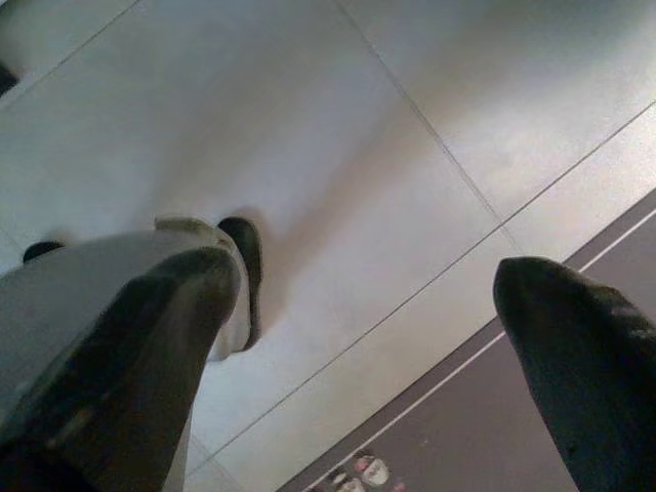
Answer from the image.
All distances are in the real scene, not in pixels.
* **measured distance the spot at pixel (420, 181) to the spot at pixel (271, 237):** 23.2 centimeters.
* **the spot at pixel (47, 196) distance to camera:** 58.5 centimeters.
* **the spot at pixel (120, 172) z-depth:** 58.6 centimeters.
